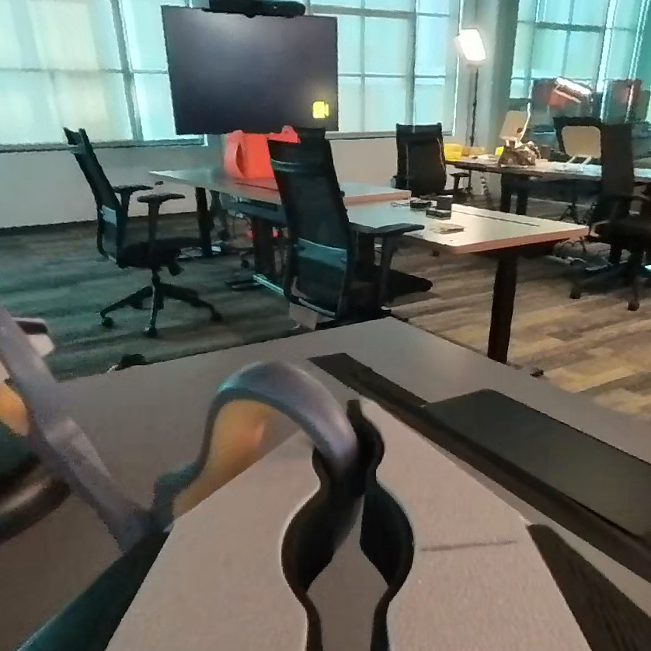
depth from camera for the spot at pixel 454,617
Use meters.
It's about 0.073 m away.
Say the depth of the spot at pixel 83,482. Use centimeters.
Its depth is about 19.7 cm.
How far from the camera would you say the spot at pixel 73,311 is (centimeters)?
Looks like 411.9 cm.
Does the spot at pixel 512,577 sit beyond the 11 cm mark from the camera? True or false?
False.
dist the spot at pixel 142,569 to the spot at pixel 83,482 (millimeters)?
Just about 126 mm.
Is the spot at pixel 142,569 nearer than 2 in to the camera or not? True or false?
False.
